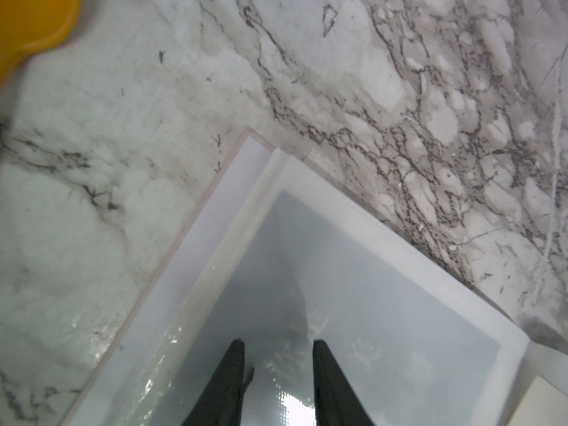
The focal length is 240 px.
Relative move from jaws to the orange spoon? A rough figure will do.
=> 88 mm to the left, 106 mm up and 40 mm forward in the hand's frame.
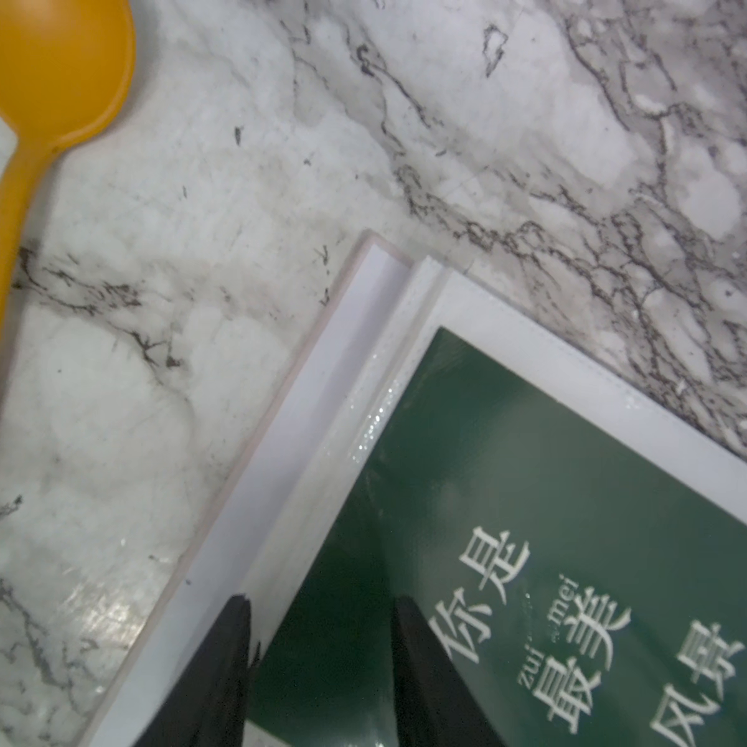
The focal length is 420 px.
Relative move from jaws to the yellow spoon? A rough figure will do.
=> 65 mm to the left, 109 mm up and 63 mm forward in the hand's frame.
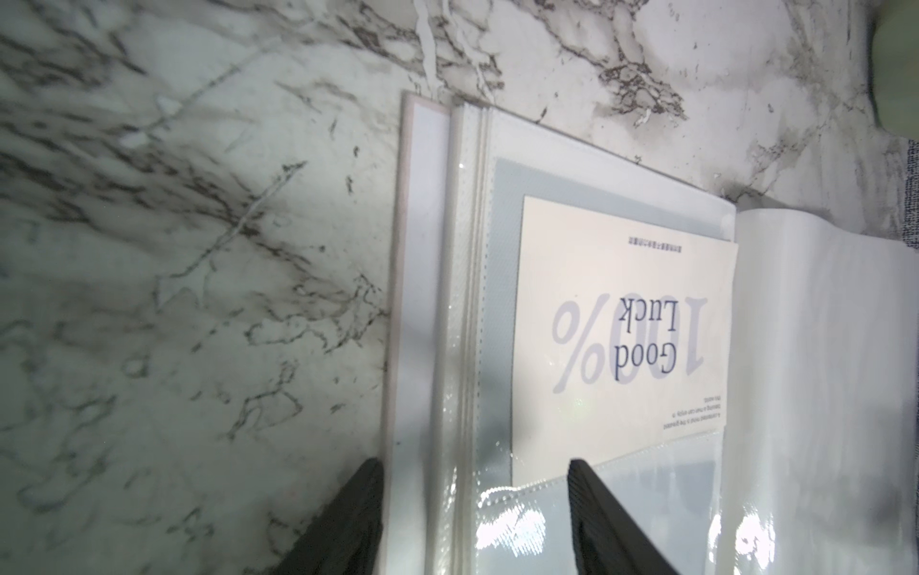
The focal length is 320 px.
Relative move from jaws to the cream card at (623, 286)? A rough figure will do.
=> 60 mm to the right, 33 mm up and 51 mm forward in the hand's frame.
